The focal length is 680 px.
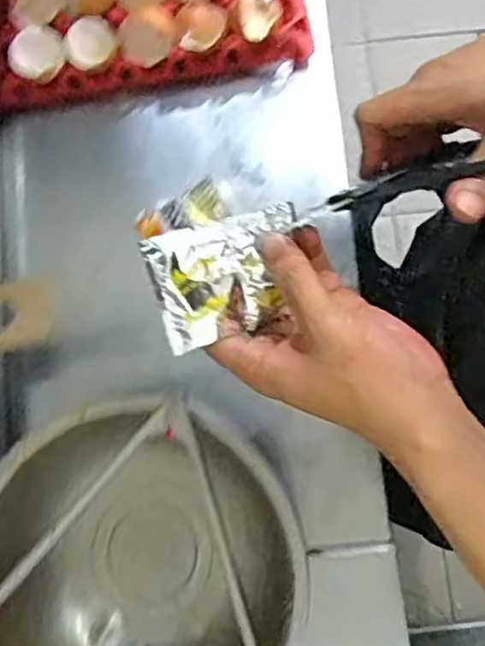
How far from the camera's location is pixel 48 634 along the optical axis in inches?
21.01

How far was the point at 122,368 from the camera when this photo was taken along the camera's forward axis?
2.160ft

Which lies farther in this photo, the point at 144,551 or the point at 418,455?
the point at 144,551

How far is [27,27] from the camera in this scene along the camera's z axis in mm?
530

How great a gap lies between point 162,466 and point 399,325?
261 mm

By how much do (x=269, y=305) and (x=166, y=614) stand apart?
0.954ft

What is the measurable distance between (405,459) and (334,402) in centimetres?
4.2

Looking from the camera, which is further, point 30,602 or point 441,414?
point 30,602

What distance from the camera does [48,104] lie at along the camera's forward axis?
0.594 metres

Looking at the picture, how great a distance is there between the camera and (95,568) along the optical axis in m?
0.552

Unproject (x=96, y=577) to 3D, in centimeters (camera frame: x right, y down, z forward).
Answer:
(-10.7, 18.0, 55.1)

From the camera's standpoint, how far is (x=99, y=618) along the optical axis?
1.800ft

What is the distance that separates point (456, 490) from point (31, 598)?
33.0 centimetres

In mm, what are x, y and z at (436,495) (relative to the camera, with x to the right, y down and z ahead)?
(93, 78, 348)

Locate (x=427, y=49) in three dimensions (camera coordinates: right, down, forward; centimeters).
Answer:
(41.1, -60.3, 141.2)

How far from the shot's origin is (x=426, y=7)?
1422mm

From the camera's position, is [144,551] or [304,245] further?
[144,551]

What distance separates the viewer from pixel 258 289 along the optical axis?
0.386 m

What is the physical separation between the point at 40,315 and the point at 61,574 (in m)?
0.253

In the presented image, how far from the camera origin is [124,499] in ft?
1.844

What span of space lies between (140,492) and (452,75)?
0.388 m
